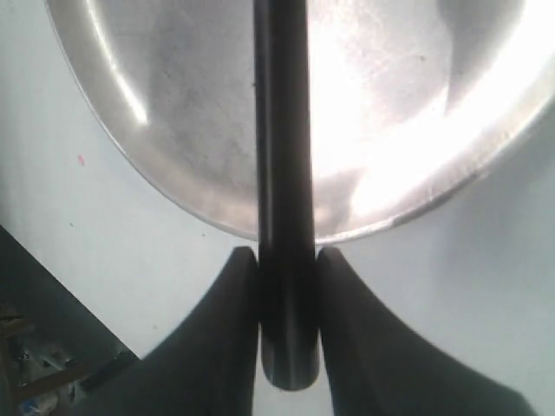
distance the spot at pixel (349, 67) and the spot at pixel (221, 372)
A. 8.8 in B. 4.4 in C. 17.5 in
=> B
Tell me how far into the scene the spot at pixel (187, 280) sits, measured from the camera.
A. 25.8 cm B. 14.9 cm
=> A
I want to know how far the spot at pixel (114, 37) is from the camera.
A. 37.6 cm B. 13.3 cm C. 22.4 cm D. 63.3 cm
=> C
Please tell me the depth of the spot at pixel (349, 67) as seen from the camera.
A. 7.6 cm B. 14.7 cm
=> B
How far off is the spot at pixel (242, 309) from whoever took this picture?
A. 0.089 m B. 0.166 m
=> A
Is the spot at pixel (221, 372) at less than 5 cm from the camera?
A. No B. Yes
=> A
